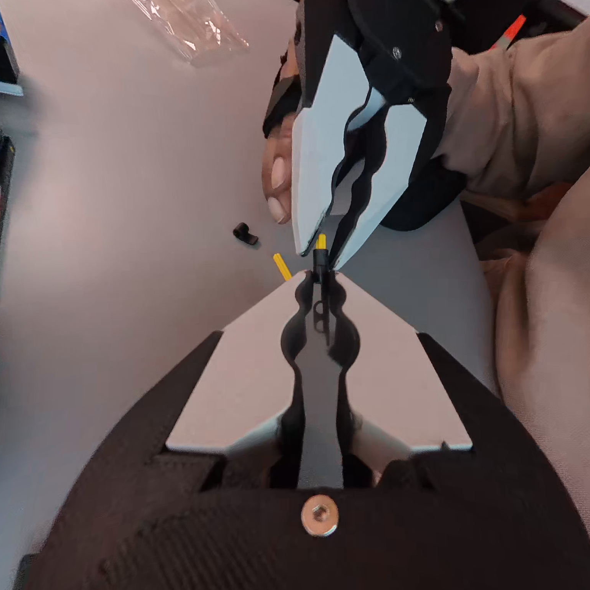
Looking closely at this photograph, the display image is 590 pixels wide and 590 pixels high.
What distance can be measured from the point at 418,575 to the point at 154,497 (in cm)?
4.6

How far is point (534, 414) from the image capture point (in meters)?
0.181

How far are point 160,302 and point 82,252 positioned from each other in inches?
1.76

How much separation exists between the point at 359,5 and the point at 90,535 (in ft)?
0.690

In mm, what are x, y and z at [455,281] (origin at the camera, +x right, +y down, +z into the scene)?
(141, -11, 258)

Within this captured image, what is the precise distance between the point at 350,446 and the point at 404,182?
0.460ft

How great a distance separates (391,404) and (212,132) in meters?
0.249

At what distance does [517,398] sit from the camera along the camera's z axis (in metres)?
0.193

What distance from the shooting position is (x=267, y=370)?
83mm

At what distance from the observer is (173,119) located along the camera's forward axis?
24.2 cm

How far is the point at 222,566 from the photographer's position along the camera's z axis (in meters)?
0.045

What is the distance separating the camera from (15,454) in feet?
0.389

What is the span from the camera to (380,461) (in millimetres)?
67

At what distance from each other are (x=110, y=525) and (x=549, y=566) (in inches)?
2.80

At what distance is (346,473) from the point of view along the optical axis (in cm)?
14.9

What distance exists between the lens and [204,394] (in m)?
0.077

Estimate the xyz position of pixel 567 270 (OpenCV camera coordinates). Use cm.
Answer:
(20.0, -1.7, 20.9)

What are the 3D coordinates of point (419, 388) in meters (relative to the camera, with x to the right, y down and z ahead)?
(0.032, 0.023, 0.074)
